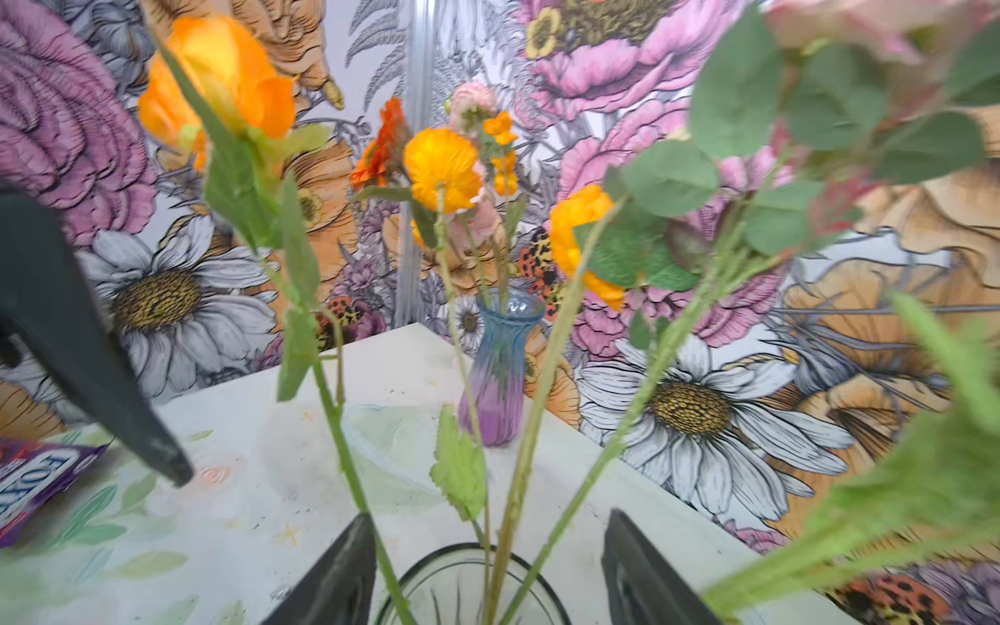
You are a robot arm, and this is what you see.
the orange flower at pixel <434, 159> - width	5.2 cm.
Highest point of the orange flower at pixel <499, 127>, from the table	42.9 cm.
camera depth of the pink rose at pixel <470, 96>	52.5 cm.
